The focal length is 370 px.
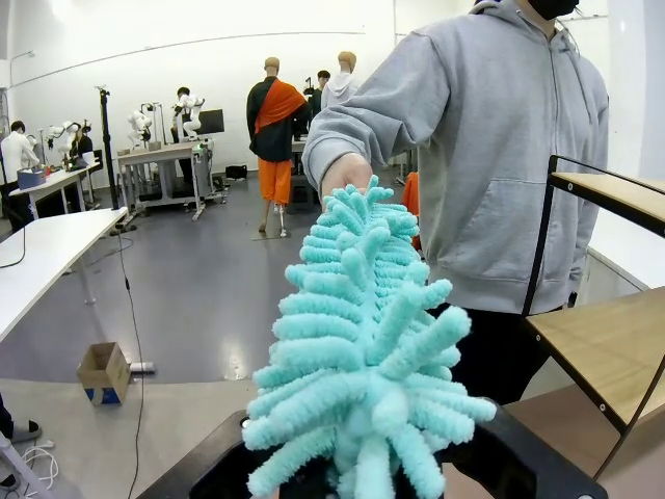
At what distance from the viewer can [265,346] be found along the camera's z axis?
7.565 feet

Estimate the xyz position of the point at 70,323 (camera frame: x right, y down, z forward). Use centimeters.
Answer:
(-216.2, 44.3, 244.3)

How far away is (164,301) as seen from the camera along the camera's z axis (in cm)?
282.3

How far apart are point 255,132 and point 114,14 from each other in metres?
4.47

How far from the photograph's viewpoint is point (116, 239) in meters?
4.21

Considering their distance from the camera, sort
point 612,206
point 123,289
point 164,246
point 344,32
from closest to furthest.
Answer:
1. point 612,206
2. point 123,289
3. point 164,246
4. point 344,32

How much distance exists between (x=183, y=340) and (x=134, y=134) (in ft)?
12.38

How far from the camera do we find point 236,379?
201.7 centimetres

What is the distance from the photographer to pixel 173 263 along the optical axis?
3520 millimetres

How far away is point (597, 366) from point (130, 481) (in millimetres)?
1763

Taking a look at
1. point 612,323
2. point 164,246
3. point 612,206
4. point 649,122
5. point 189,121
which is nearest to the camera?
point 612,206

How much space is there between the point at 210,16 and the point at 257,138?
373.6 centimetres

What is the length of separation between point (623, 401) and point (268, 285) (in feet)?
9.63

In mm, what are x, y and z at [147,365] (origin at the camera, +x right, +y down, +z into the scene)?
(-1180, 592, 2035)

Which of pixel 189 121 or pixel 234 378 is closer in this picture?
pixel 234 378

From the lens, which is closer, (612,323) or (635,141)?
(612,323)

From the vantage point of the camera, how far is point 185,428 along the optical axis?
5.335ft

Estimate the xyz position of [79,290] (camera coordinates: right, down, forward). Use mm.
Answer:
(-2460, 208, 2949)

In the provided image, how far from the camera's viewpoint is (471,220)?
62.0 cm

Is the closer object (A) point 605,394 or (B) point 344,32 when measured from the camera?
(A) point 605,394

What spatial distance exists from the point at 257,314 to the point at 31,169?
118.96 inches

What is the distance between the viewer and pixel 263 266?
3419 mm

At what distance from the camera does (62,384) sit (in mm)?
1803
